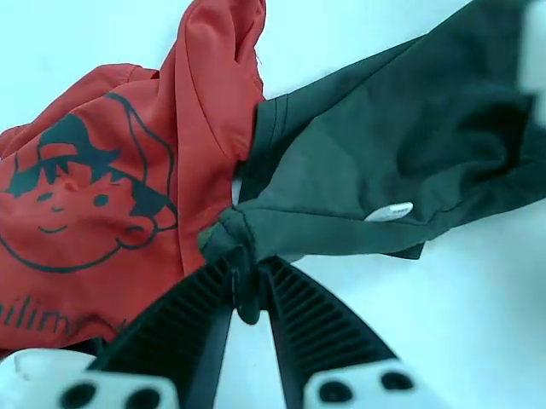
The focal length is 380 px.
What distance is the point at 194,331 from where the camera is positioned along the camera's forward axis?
0.307 ft

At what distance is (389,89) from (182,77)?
4.71 inches

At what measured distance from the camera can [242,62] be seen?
23.2 cm

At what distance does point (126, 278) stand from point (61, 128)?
0.371ft

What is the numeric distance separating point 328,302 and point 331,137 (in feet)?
0.461

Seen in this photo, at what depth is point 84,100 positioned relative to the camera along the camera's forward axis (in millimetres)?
267

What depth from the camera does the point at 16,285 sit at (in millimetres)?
233

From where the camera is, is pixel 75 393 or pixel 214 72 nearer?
pixel 75 393

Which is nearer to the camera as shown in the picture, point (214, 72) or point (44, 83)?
point (214, 72)

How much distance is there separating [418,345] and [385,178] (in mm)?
112

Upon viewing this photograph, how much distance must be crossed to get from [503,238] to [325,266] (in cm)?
11.0

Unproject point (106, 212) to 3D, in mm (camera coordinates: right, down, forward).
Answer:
(-106, 5, 244)

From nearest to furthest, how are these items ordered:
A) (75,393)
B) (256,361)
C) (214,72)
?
1. (75,393)
2. (214,72)
3. (256,361)

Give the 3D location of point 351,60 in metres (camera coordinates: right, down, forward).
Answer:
(0.051, -0.093, 0.250)

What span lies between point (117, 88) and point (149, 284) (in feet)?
0.431

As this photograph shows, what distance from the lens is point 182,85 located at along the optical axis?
0.733ft

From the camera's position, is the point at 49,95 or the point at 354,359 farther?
the point at 49,95

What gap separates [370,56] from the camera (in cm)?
23.9

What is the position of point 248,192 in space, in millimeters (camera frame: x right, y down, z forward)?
(-17, -8, 257)

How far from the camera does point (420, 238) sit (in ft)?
0.730

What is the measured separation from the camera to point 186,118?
22.6 cm

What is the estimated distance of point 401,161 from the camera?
0.226m

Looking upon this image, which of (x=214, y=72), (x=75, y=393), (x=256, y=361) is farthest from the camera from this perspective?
(x=256, y=361)
